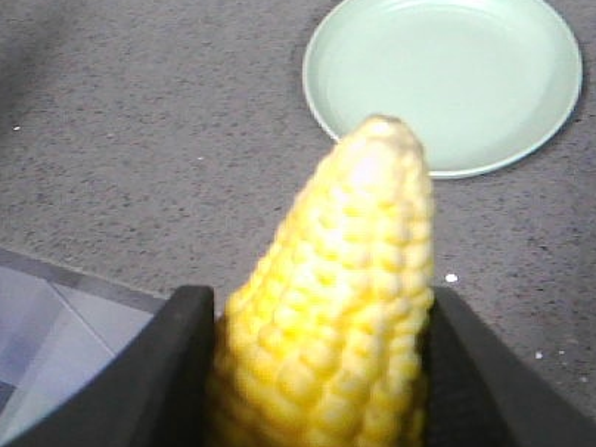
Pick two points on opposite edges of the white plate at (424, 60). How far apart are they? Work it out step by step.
Real size ≈ 19.4 cm
Edge pixels: (321, 21), (568, 116)
Size in the image = √((568 − 321)² + (116 − 21)²) = 265 px
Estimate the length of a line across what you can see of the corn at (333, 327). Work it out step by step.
Real size ≈ 3.0 cm
Edge pixels: (217, 322), (419, 332)
Size in the image = √((419 − 217)² + (332 − 322)²) = 202 px
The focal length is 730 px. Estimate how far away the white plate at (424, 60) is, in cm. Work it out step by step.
Distance from the camera = focal length × real size ÷ size in the image = 730 × 19.4 ÷ 265 = 53.4 cm
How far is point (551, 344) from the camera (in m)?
0.428
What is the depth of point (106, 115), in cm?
56.8
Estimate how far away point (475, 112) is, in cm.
52.0
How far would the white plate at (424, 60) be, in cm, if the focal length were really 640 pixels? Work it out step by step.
Distance from the camera = focal length × real size ÷ size in the image = 640 × 19.4 ÷ 265 = 46.9 cm
